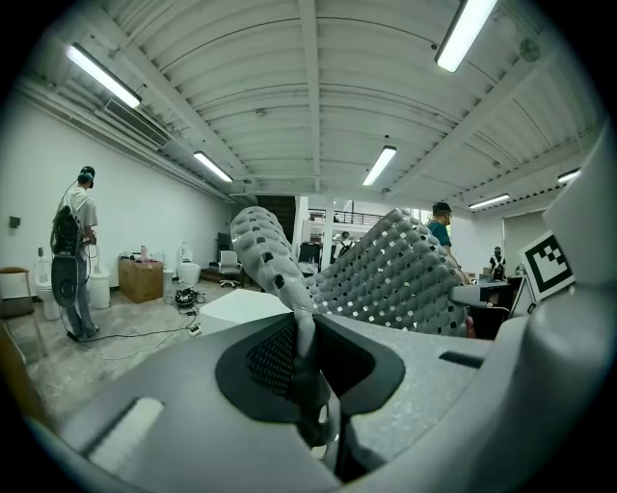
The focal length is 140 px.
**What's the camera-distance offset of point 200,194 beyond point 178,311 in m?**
1.78 meters

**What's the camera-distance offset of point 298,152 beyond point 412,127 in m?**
1.02 meters

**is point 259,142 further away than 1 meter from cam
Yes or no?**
yes

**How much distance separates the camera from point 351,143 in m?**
2.02 meters

